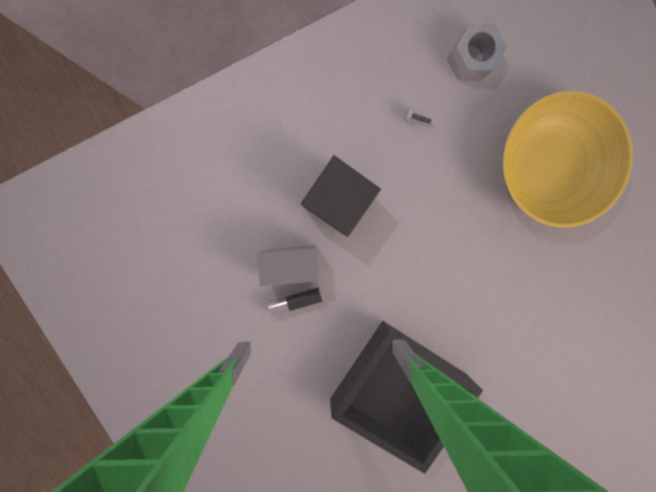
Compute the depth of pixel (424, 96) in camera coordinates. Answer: 283 mm.
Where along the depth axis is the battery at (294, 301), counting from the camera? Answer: 279 mm.
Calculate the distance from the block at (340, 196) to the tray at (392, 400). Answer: 211 mm.
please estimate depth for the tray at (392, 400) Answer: 302 mm.
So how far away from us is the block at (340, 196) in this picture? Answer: 240 mm.
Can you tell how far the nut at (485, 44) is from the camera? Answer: 272 mm.
